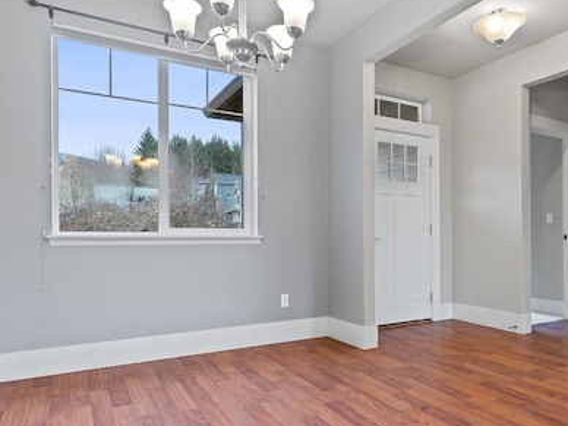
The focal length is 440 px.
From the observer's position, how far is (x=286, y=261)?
4021mm

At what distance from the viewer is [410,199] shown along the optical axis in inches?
185

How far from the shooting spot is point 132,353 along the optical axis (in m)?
3.42

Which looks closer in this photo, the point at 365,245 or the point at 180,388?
the point at 180,388

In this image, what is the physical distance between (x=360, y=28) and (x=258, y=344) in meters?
2.86

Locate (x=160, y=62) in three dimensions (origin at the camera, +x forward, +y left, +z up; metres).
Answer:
(3.71, 0.96, 1.19)

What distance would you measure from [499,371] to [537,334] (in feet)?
4.74

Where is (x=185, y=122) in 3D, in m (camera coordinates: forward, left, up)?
(3.75, 0.78, 0.73)

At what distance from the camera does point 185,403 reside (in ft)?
8.42

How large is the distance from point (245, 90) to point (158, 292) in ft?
6.12

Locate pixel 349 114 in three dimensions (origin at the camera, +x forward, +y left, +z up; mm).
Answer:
(3955, -600, 879)

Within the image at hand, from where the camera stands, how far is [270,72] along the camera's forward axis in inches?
159

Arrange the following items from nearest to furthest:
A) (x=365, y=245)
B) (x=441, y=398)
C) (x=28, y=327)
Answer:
(x=441, y=398), (x=28, y=327), (x=365, y=245)

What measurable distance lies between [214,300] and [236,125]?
1.52 meters

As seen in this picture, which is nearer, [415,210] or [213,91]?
[213,91]

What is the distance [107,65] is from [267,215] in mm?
1676

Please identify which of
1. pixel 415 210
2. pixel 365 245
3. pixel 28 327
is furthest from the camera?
pixel 415 210

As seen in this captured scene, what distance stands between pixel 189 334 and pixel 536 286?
173 inches

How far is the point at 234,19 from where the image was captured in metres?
3.75

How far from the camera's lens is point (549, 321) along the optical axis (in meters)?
4.59

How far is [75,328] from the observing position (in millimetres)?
3281

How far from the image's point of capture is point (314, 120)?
421cm

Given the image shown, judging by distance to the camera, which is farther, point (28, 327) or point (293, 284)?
point (293, 284)
